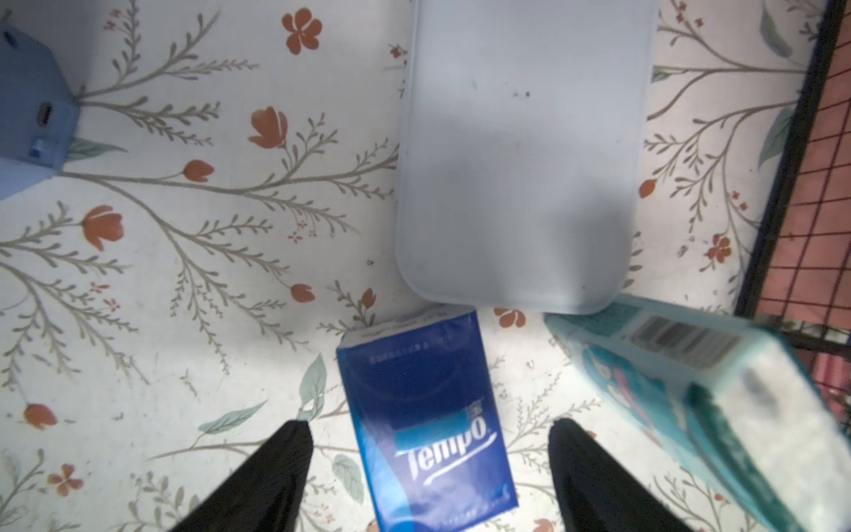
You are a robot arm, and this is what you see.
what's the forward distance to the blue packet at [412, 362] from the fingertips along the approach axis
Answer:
0.016 m
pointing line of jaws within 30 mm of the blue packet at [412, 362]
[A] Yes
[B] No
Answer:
[A]
